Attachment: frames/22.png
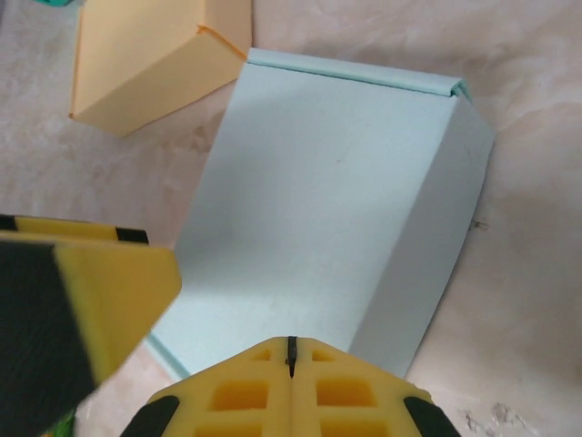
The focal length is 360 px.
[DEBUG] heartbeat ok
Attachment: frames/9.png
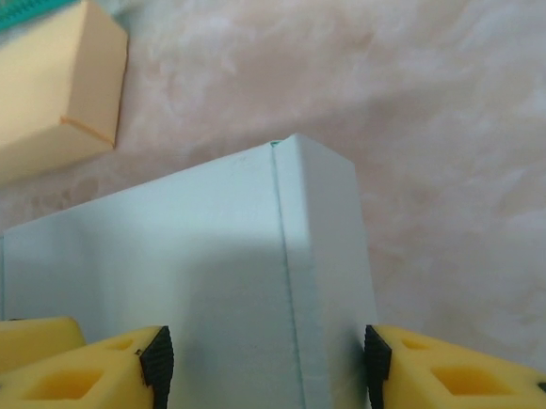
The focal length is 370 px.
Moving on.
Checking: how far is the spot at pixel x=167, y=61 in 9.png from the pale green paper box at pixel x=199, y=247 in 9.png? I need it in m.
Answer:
0.217
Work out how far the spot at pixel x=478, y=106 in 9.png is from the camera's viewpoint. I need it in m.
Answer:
0.168
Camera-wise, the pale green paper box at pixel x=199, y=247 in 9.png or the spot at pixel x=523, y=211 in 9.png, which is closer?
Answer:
pale green paper box at pixel x=199, y=247 in 9.png
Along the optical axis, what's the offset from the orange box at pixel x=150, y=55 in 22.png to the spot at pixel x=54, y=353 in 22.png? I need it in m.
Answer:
-0.137
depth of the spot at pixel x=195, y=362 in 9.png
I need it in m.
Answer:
0.094
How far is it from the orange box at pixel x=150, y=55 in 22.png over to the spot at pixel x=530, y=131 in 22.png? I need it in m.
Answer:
0.206
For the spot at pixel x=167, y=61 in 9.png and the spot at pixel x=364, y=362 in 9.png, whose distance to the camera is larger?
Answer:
spot at pixel x=167, y=61 in 9.png
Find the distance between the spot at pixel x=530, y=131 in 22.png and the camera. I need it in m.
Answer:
0.135
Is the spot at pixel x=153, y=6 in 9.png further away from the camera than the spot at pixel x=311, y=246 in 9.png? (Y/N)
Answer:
Y
